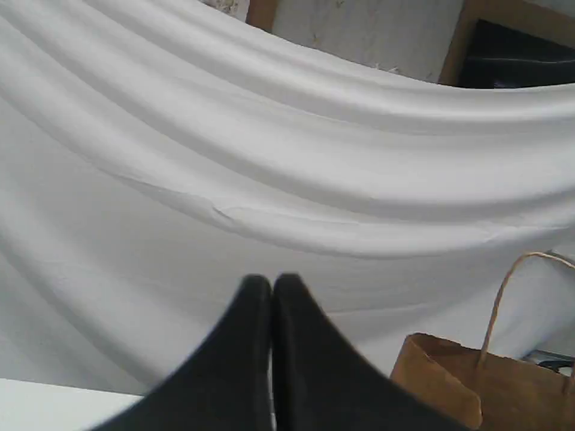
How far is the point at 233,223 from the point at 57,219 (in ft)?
1.285

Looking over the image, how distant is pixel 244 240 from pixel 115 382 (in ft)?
1.548

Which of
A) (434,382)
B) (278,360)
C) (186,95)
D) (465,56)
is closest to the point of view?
(278,360)

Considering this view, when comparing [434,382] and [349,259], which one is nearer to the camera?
[434,382]

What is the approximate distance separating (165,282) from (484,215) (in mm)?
833

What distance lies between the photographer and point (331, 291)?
1.429 metres

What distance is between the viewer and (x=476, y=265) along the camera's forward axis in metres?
1.496

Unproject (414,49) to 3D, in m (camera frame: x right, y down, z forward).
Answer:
(0.830, -1.085, 3.512)

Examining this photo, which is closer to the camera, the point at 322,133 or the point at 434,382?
the point at 434,382

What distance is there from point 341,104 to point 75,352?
0.857 m

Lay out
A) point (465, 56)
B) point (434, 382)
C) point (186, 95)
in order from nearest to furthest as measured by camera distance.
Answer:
point (434, 382), point (186, 95), point (465, 56)

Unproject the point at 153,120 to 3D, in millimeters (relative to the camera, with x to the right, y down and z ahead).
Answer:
(-290, -207, 1153)

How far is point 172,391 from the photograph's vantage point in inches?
2.84

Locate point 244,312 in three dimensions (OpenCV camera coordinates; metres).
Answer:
(-0.008, 0.017, 0.098)

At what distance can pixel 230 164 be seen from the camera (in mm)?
1223

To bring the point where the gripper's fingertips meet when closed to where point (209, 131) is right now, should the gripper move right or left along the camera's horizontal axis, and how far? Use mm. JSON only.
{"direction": "left", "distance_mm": 170}

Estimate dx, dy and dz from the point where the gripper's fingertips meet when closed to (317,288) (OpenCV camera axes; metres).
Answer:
(0.081, 0.165, 1.290)

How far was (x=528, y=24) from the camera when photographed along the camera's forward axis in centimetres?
341.3

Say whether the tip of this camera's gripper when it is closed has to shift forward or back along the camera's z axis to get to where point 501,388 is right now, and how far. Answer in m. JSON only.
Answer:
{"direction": "forward", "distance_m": 0.335}

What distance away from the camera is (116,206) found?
120.2 cm

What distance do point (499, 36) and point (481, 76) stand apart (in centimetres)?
26.9

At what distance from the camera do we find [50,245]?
120.2 centimetres

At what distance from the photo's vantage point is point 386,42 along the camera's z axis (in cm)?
347.1

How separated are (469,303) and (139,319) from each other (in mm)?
918

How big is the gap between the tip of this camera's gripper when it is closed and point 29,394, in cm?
73.2

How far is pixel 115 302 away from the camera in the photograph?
50.26 inches

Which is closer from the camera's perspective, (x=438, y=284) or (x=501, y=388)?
(x=501, y=388)
